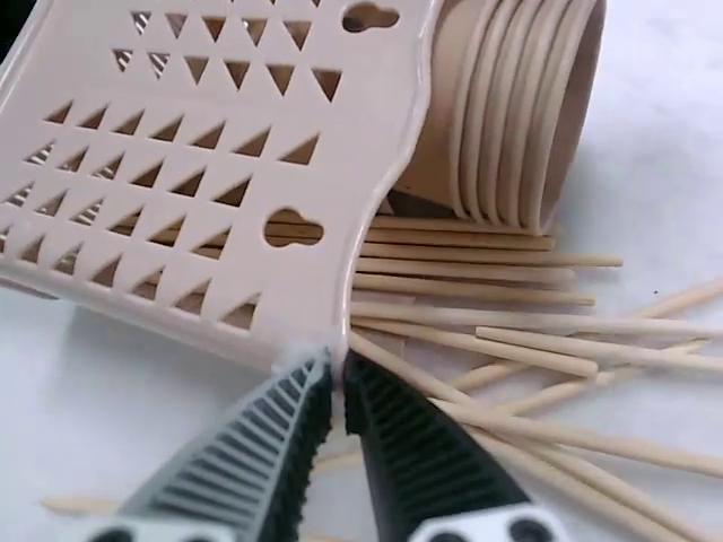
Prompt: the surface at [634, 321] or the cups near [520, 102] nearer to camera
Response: The cups near [520, 102]

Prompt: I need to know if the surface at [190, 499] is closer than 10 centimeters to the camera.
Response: Yes

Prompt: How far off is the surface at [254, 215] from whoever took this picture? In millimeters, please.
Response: 138 millimeters

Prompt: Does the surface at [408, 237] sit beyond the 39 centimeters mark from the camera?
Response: No

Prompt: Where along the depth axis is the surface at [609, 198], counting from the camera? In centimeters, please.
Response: 17 centimeters

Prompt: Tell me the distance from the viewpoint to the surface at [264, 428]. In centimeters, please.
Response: 10 centimeters

